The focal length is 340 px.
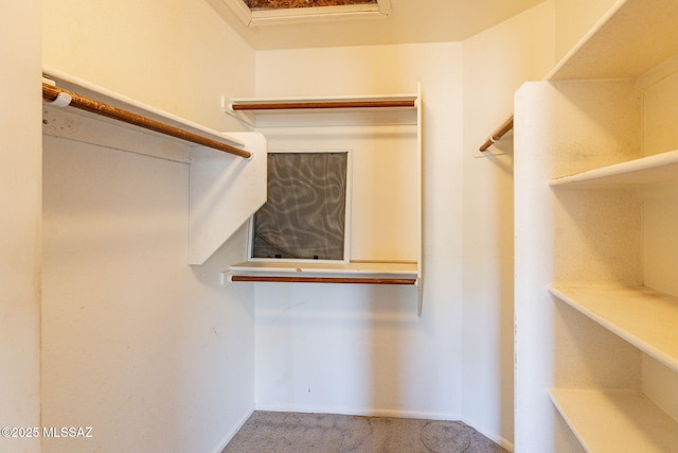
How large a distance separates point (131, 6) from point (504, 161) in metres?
1.81

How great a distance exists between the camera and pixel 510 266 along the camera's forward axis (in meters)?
1.86

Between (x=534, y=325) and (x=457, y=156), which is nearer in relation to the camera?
(x=534, y=325)

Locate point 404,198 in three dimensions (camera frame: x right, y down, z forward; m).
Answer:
(0.41, -0.17, 2.13)

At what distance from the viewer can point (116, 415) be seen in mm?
1149

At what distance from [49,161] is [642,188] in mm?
1759

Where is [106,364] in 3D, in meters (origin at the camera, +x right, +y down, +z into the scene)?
(-0.76, 0.45, 1.11)

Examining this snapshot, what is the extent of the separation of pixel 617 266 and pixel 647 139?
411 millimetres

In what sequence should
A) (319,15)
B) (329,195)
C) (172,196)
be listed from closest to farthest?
(172,196)
(319,15)
(329,195)

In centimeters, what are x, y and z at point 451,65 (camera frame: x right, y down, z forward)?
(68, -97, 206)

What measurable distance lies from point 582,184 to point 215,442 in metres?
2.01

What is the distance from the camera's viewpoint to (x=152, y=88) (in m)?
1.29

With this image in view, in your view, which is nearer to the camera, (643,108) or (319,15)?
(643,108)

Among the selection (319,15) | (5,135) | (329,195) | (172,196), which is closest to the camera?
(5,135)

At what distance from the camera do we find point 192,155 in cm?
152

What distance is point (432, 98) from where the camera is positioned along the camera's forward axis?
6.81ft

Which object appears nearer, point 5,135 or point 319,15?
point 5,135

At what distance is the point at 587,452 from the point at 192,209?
62.8 inches

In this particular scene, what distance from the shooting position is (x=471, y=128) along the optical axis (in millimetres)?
2010

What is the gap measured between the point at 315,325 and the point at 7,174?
1862 millimetres

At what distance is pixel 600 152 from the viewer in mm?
1121

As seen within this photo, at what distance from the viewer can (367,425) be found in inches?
80.8

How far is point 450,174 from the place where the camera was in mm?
2078
